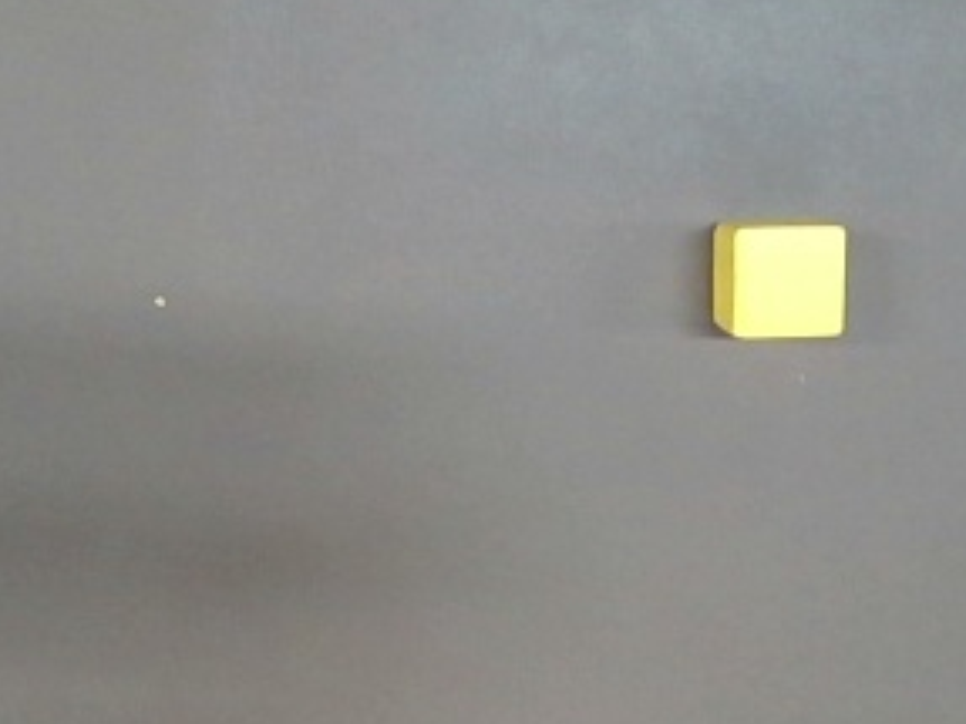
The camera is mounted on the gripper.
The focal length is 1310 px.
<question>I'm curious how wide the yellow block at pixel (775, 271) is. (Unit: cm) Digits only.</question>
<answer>5.6</answer>
